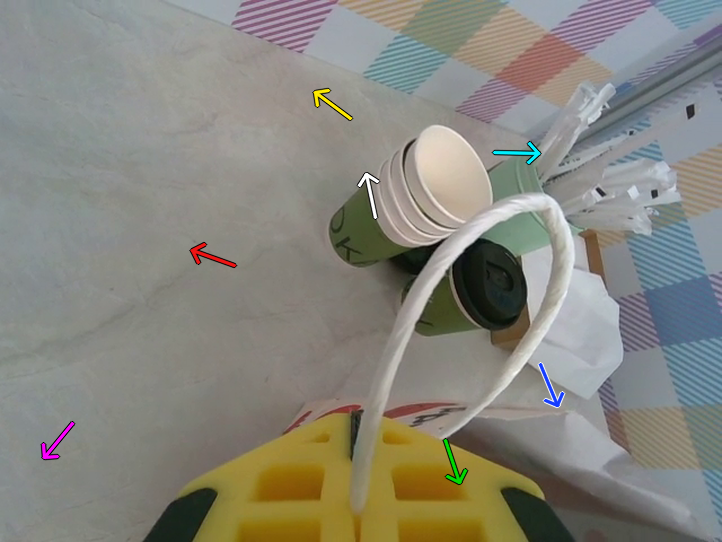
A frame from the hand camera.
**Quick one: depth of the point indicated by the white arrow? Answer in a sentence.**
Along the camera's viewing axis, the point indicated by the white arrow is 524 mm out.

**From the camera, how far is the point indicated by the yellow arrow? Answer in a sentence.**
The distance from the camera to the point indicated by the yellow arrow is 518 mm.

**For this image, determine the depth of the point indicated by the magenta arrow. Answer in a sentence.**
The point indicated by the magenta arrow has a depth from the camera of 279 mm.

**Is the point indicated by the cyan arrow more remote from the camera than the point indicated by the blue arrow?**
no

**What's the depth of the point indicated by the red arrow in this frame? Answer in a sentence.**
As far as I can tell, the point indicated by the red arrow is 376 mm from the camera.

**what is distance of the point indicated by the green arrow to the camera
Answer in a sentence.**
Looking through the camera, the point indicated by the green arrow is about 67 mm away.

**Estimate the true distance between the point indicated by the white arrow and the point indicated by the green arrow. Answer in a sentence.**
Going straight from the point indicated by the white arrow to the point indicated by the green arrow covers 480 mm.

